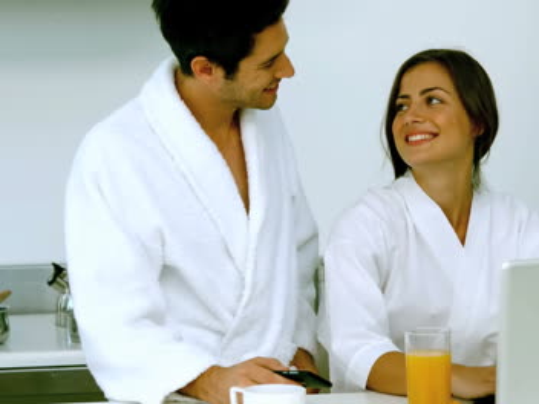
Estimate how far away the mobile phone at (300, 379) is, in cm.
270.6
